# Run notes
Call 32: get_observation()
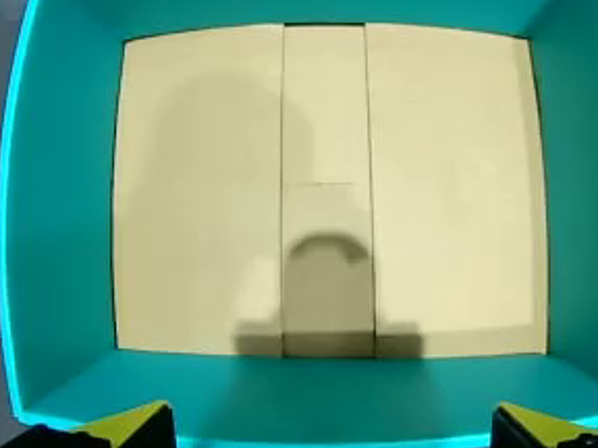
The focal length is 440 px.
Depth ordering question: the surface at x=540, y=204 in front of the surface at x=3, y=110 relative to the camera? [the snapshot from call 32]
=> yes
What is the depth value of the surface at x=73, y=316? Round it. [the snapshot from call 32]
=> 11 inches
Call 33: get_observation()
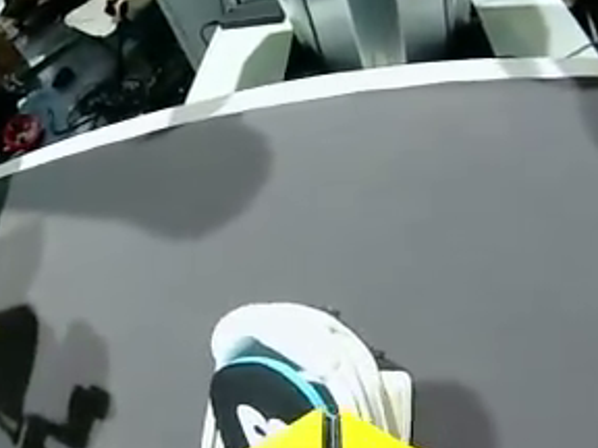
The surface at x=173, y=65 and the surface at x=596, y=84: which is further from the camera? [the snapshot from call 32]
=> the surface at x=173, y=65
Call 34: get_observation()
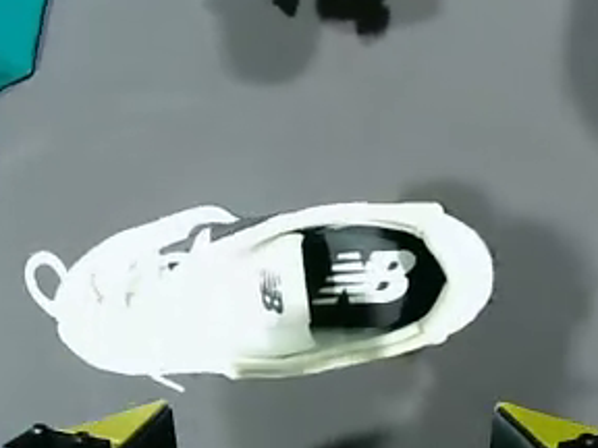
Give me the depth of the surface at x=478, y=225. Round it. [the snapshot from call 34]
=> 11 inches
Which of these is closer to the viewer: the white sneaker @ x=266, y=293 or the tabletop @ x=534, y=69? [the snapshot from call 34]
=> the white sneaker
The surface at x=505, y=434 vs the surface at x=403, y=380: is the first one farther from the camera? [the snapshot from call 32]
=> no
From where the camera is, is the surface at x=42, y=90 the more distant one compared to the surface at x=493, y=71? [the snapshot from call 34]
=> yes
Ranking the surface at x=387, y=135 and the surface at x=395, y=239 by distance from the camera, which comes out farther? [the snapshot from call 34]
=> the surface at x=387, y=135
